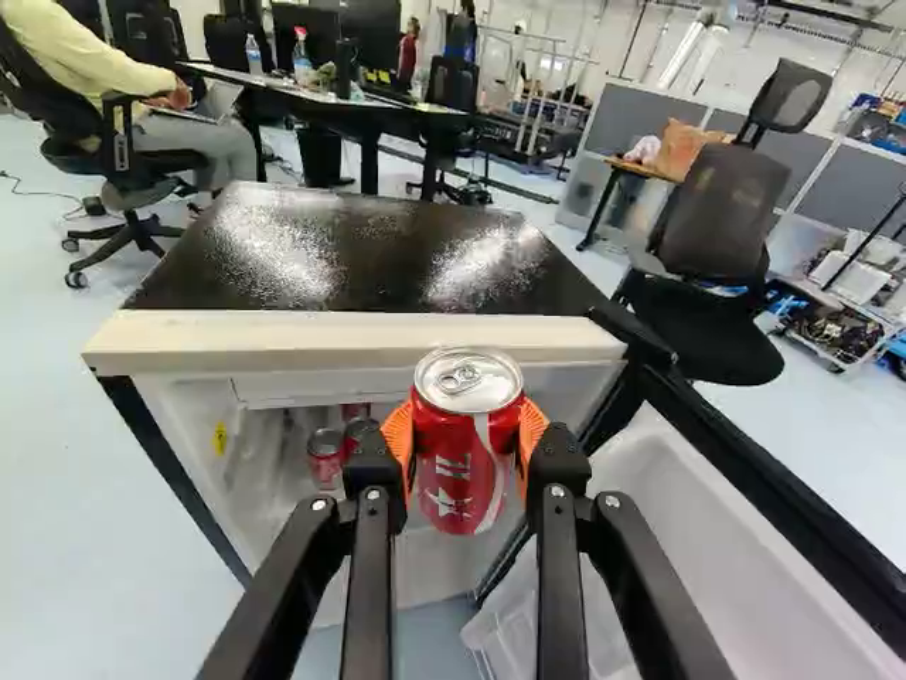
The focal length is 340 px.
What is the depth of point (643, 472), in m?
0.31
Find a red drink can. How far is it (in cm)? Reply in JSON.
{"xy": [467, 427], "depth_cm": 16.1}
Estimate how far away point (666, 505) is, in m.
0.30
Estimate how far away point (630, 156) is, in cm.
271.8
